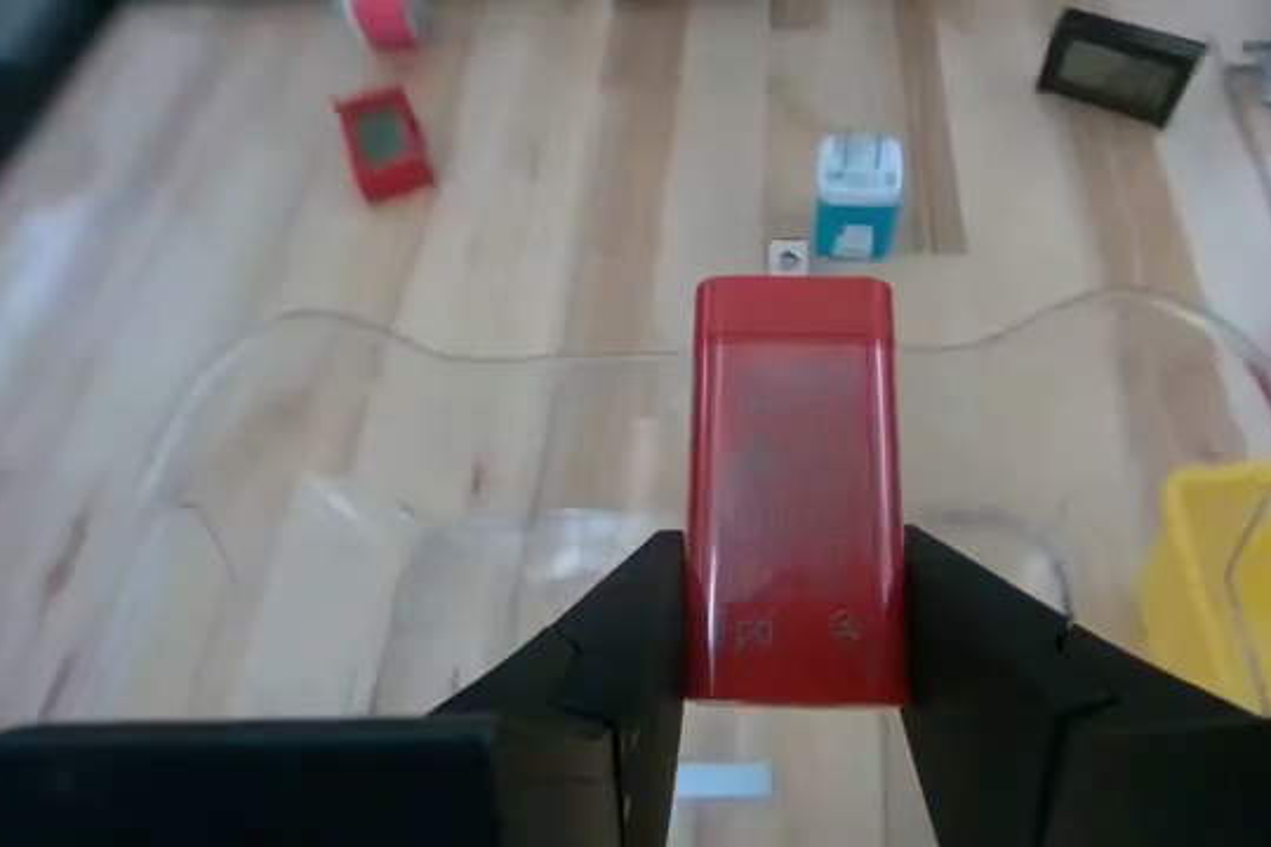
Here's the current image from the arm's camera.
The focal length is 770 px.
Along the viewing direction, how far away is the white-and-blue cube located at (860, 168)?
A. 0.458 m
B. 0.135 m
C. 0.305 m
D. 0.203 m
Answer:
C. 0.305 m
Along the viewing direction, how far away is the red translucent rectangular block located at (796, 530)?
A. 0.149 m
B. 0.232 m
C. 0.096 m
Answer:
C. 0.096 m
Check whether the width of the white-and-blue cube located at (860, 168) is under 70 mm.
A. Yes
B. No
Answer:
A. Yes
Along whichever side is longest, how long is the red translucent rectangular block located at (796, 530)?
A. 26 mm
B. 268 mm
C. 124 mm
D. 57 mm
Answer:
D. 57 mm
